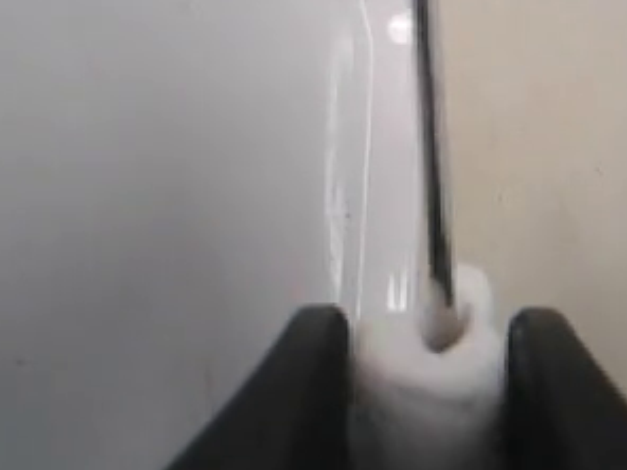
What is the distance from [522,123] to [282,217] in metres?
0.147

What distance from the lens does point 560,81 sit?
39.0 cm

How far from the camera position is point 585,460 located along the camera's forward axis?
0.278 ft

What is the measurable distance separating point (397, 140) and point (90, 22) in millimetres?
104

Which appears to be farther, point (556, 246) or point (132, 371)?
point (556, 246)

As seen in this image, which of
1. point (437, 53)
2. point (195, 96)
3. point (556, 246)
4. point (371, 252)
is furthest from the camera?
point (556, 246)

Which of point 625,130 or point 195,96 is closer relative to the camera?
point 195,96

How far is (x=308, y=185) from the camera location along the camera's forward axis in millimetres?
252

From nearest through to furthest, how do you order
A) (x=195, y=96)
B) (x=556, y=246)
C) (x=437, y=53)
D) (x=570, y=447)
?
1. (x=570, y=447)
2. (x=195, y=96)
3. (x=437, y=53)
4. (x=556, y=246)

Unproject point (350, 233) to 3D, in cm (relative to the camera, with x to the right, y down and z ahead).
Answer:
(0.9, 0.0, 26.6)

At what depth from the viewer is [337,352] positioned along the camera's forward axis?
0.107 m

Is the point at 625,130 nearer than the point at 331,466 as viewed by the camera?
No

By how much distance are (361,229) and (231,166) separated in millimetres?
52

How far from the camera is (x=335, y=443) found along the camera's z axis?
0.345 feet

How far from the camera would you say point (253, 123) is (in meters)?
0.234

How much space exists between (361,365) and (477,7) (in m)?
0.244

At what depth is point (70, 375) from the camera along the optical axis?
196 mm

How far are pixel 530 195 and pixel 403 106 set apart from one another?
0.348 ft

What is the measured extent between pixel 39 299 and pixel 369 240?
103 millimetres

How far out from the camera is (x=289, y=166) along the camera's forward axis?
245 mm

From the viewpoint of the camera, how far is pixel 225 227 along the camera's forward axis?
0.228 m

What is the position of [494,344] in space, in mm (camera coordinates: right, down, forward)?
(19, 11, 109)

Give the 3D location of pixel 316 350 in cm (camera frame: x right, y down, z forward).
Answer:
(0.0, 1.1, 10.5)
